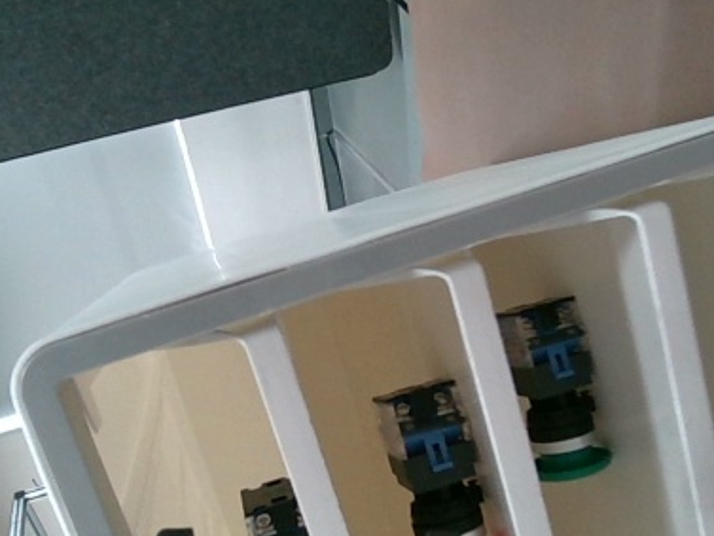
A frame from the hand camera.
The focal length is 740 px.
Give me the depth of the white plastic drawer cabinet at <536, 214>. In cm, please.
roughly 22.9 cm
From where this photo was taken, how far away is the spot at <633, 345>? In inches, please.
roughly 11.0 in
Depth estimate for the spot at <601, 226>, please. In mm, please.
roughly 270 mm
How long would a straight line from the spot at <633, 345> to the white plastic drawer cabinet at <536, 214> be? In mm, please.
roughly 85 mm
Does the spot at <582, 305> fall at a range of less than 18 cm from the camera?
no
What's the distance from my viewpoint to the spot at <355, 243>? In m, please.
roughly 0.218 m
